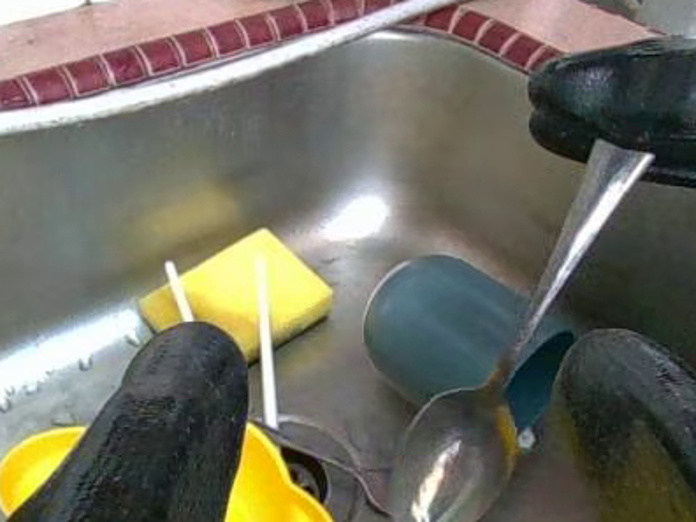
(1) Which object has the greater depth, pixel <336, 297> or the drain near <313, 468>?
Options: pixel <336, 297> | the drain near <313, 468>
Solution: pixel <336, 297>
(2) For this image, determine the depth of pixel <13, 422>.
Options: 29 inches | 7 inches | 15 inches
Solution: 15 inches
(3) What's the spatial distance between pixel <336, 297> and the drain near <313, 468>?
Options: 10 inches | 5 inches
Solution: 5 inches
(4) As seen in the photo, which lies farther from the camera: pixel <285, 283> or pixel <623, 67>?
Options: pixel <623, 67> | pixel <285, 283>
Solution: pixel <285, 283>
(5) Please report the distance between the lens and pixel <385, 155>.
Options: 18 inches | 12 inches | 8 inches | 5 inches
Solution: 18 inches
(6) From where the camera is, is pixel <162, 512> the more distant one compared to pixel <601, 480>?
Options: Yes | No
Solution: No
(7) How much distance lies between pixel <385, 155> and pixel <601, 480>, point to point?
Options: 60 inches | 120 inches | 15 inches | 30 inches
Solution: 15 inches
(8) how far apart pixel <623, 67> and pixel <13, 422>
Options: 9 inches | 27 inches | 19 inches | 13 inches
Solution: 13 inches
